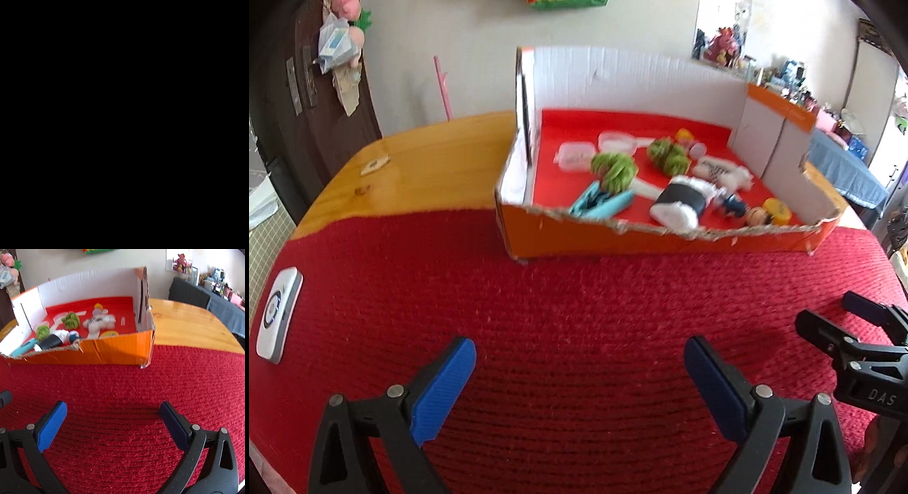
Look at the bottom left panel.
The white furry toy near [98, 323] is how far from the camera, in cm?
18.8 cm.
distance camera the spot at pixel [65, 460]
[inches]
3.1 in.
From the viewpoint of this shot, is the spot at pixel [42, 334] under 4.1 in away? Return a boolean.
False
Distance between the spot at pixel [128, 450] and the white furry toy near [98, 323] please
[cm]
19.2 cm.
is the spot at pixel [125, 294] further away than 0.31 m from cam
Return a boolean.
False
